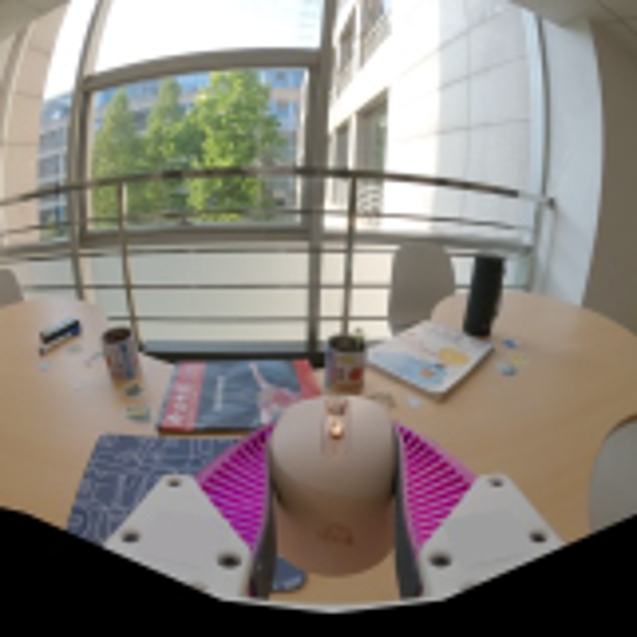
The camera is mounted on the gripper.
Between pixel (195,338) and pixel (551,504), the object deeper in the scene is pixel (195,338).
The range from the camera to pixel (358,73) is 1.7 metres.
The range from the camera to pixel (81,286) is 1.9 metres.
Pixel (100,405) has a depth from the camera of 0.5 metres.
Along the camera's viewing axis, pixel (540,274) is 2.1 metres out.
